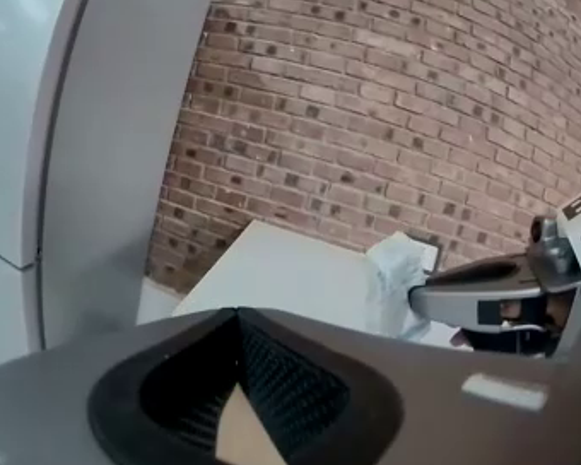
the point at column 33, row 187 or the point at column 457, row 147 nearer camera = The point at column 33, row 187
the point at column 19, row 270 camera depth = 29.9 cm
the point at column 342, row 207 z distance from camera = 87.3 cm
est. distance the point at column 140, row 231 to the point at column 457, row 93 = 117.5 cm
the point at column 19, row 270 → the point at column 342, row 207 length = 86.6 cm
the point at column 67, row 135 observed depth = 31.9 cm
